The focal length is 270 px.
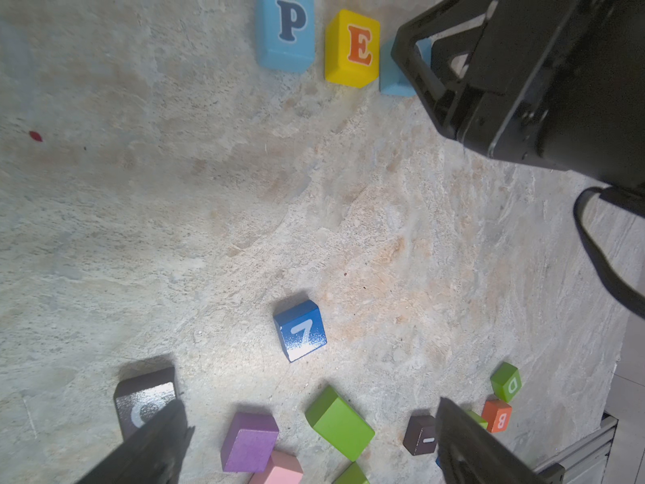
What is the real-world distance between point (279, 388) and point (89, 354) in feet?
0.38

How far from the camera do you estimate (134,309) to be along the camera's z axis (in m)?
0.14

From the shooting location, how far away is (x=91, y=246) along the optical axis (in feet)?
0.43

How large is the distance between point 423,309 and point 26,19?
11.45 inches

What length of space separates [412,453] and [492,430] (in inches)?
4.92

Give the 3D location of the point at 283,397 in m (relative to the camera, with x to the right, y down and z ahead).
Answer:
(-0.029, 0.107, 0.194)

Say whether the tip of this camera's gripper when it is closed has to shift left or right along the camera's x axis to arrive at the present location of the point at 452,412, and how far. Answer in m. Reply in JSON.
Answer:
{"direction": "right", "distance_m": 0.044}

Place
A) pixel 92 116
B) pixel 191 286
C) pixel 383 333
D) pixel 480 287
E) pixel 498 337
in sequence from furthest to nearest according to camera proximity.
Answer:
pixel 498 337 > pixel 480 287 > pixel 383 333 > pixel 191 286 > pixel 92 116

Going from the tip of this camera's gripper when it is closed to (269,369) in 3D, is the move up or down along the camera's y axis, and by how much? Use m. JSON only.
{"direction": "down", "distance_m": 0.029}

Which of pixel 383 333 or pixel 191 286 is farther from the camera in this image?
pixel 383 333

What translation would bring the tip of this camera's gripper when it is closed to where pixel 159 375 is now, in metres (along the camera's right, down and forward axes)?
(-0.090, 0.017, 0.055)

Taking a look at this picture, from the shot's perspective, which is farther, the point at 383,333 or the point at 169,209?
the point at 383,333

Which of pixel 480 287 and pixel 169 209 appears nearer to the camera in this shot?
pixel 169 209

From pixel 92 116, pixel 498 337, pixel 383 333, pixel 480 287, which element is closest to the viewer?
pixel 92 116

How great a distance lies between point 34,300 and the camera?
124 mm

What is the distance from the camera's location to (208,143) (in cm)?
14.9

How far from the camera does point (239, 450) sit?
0.17 metres

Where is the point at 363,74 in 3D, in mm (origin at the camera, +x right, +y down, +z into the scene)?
(24, -94, 167)

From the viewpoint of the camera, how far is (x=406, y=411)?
10.11 inches

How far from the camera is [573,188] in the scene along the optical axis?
330 millimetres

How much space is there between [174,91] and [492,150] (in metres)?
0.15

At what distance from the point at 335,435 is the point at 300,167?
0.19 meters

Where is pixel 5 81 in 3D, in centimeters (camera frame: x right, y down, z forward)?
(-13.3, -6.3, 11.1)

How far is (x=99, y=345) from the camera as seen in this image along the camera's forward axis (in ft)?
0.45

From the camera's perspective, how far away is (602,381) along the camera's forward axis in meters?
0.48

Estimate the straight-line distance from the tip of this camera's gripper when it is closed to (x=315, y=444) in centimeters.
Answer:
15.7

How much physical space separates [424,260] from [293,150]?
144 millimetres
